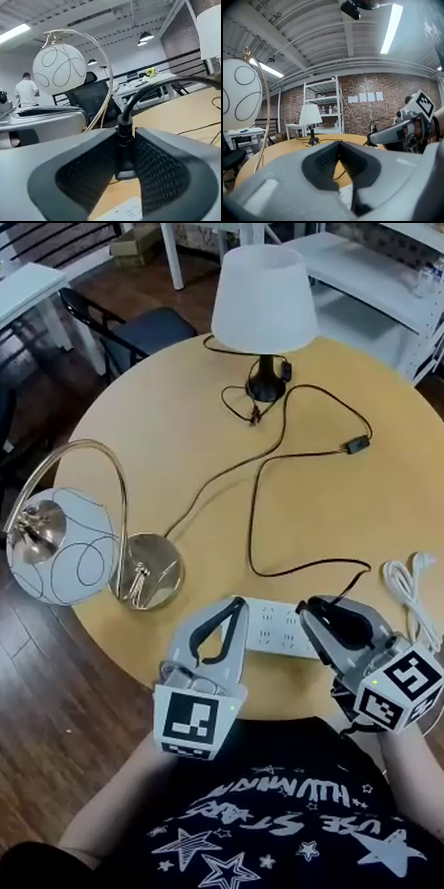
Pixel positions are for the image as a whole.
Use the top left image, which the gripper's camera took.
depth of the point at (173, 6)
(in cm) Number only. 303.2
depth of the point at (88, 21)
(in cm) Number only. 318.5
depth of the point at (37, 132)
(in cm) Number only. 15.5
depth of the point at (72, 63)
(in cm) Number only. 29.5
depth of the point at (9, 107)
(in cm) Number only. 19.7
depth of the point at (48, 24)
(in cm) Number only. 302.1
